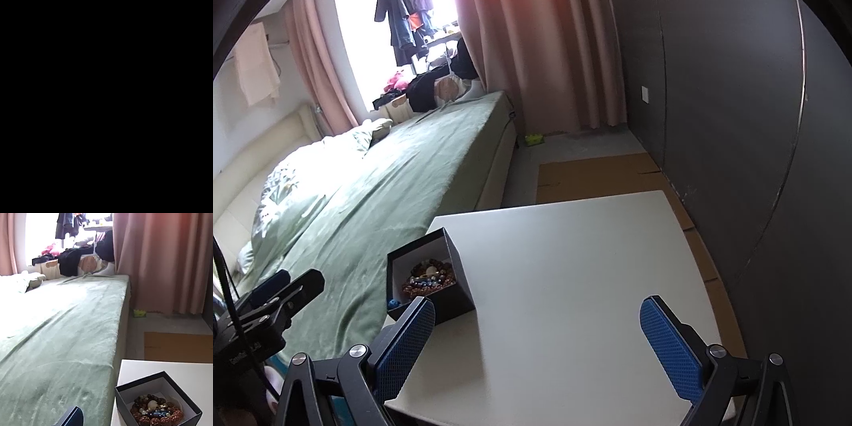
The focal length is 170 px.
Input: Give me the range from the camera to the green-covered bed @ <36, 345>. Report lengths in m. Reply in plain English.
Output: Somewhere near 0.55 m.
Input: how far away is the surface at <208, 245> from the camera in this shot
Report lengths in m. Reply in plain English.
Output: Its depth is about 1.36 m.
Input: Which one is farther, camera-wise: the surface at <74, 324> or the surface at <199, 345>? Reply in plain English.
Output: The surface at <199, 345> is further.
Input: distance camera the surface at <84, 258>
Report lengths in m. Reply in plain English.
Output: About 1.73 m from the camera.
